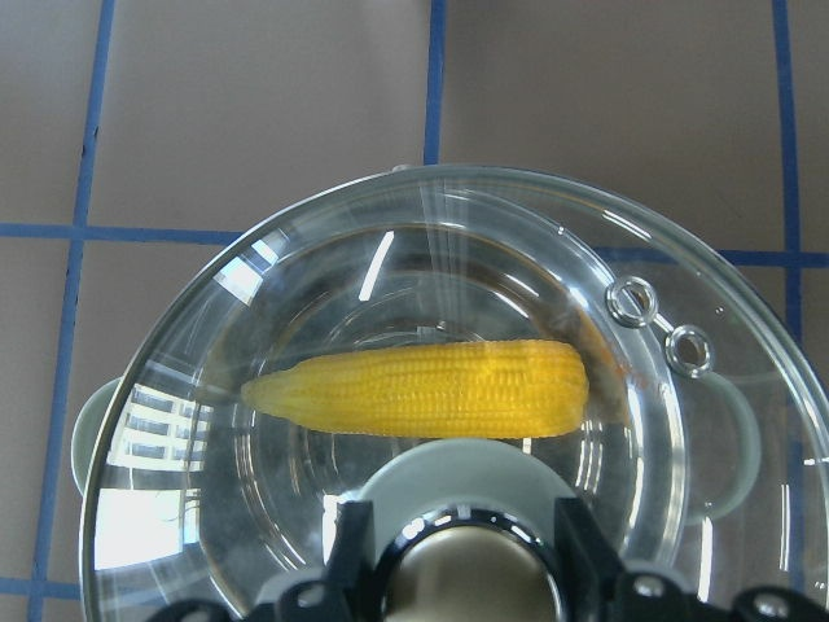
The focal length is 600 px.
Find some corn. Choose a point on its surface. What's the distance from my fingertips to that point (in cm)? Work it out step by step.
Where the fingertips would meet: pixel (462, 532), depth ≈ 16.0 cm
Corn: pixel (487, 389), depth ≈ 29.6 cm
Ahead = object depth - fingertip depth = 29.6 - 16.0 = 13.6 cm
Right of the fingertips ≈ 2.1 cm
Down from the fingertips ≈ -1.9 cm
Total distance = √(ahead² + right² + down²) = √(13.6² + 2.1² + (-1.9)²) = 13.9 cm
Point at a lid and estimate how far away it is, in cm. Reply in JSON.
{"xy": [694, 459], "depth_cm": 23.7}
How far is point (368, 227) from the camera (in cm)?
22.1
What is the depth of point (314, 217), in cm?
21.1
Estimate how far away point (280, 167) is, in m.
0.417
